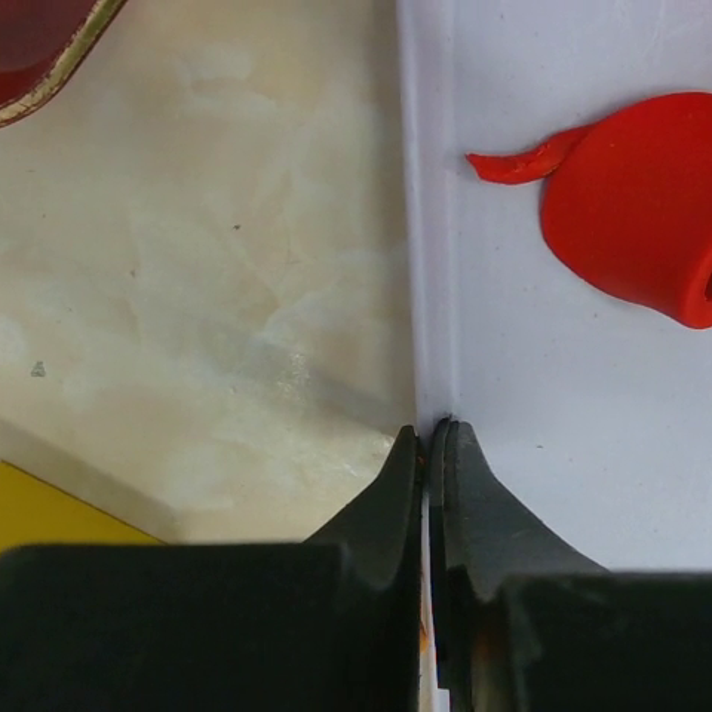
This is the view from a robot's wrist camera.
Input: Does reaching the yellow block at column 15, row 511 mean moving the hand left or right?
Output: left
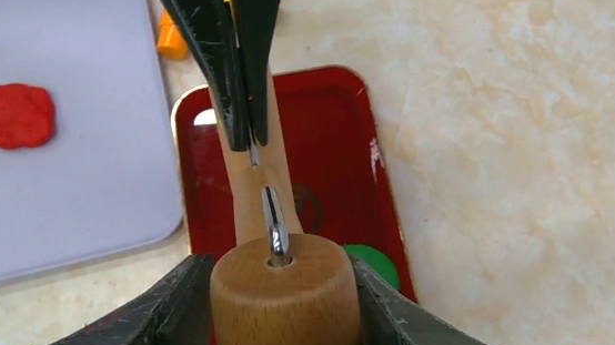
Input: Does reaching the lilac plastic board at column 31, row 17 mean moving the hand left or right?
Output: left
